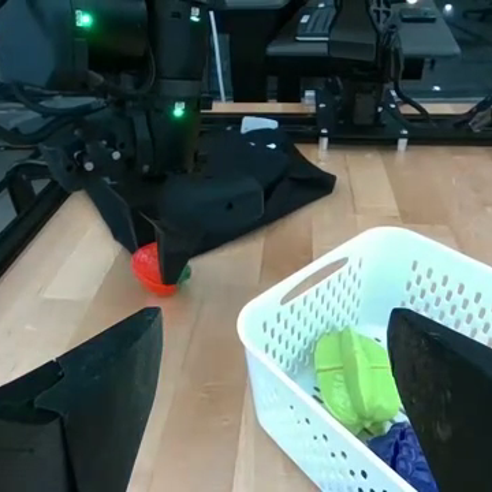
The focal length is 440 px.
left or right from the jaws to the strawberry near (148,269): Left.
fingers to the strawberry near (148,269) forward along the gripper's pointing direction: 9 inches.
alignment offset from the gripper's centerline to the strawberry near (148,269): Left: 3 inches, down: 3 inches.
